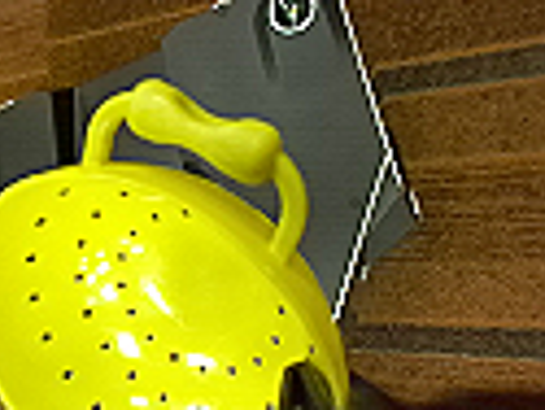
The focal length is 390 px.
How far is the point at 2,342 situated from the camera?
5.22 inches

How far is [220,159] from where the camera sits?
120 millimetres

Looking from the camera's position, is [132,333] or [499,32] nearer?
[132,333]

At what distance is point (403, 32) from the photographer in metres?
0.689

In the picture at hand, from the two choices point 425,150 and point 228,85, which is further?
point 425,150

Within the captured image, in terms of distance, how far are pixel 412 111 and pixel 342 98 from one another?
310mm

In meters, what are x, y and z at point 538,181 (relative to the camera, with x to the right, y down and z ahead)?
(0.421, -0.038, 0.642)

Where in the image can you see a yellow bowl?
(141,294)

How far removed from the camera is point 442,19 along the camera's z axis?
674mm

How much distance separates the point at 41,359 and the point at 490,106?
2.335ft

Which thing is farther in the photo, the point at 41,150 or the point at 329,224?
the point at 41,150

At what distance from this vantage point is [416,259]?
681 mm

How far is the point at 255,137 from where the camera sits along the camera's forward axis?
0.389 ft

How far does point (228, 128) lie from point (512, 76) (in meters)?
0.688

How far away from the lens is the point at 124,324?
147mm

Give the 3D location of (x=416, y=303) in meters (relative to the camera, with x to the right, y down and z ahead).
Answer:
(0.244, 0.167, 0.681)

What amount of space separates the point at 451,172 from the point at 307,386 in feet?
2.083

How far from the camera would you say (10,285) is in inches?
5.27
